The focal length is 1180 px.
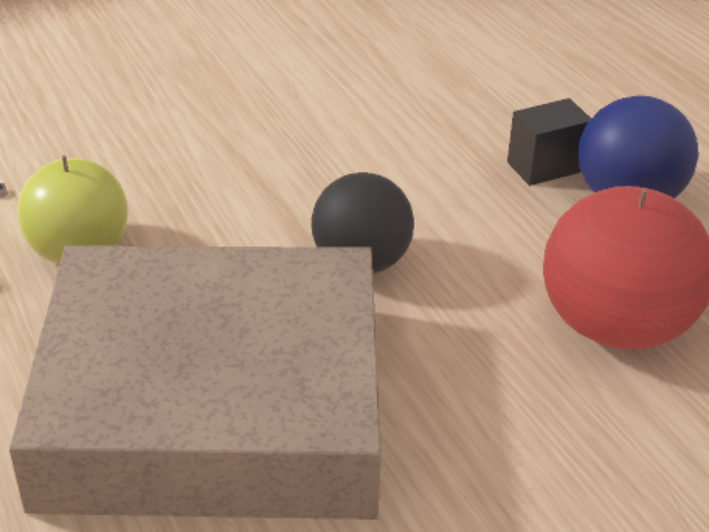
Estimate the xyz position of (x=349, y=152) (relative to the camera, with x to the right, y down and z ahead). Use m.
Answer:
(-0.003, -0.072, 0.754)

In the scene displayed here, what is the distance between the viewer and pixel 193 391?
530 mm

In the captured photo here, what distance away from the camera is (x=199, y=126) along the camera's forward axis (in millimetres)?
774

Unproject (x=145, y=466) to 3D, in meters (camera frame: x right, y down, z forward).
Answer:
(-0.091, 0.087, 0.510)

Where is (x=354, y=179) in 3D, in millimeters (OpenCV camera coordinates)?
(0, -47, 638)

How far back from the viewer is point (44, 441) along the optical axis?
19.90 inches

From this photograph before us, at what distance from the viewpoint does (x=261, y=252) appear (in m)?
0.606

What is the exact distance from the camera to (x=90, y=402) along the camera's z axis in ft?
1.717

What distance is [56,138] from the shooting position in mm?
761

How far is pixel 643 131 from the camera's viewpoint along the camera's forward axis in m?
0.668

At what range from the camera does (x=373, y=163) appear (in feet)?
2.445

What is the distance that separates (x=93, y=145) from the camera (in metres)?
0.756
